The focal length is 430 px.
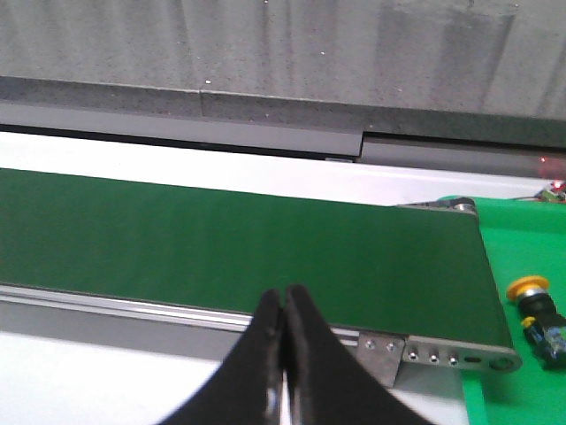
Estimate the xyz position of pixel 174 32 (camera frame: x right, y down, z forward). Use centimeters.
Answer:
(-17.6, -28.3, 73.2)

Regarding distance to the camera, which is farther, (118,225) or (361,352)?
(118,225)

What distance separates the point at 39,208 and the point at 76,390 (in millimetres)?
176

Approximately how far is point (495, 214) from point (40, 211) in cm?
48.4

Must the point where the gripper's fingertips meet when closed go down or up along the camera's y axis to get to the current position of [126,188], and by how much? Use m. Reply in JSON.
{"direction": "up", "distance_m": 0.047}

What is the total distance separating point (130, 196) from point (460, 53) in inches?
21.46

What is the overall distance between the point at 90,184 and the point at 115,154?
0.178 meters

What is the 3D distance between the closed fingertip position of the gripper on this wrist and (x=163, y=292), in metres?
0.258

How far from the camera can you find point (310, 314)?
9.6cm

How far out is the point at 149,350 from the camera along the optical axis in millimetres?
390

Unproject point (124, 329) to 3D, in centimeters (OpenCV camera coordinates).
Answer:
(-14.4, 11.8, 40.6)

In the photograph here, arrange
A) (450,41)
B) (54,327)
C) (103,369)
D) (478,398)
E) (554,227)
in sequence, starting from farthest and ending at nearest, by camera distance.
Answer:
(450,41) > (554,227) > (54,327) > (103,369) > (478,398)

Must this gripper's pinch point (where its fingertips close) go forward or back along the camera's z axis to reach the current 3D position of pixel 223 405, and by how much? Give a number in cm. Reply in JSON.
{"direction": "back", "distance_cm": 5.1}

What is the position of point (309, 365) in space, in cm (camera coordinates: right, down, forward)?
(0.5, 2.9, 7.7)

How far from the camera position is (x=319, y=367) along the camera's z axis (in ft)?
0.248

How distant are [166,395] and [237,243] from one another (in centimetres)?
13.6

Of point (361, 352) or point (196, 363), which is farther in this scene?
point (196, 363)

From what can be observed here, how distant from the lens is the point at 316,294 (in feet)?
1.152

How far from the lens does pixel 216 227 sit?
1.345 ft

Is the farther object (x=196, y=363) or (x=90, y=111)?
(x=90, y=111)

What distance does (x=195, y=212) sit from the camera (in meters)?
0.427

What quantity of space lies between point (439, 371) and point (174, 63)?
524 millimetres

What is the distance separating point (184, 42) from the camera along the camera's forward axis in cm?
70.2

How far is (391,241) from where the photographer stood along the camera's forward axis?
0.398 metres

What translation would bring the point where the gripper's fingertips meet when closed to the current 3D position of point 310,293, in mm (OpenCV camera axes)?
(22, 41, 235)

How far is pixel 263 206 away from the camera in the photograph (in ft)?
1.421

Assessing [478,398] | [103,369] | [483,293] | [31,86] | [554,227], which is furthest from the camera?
[31,86]
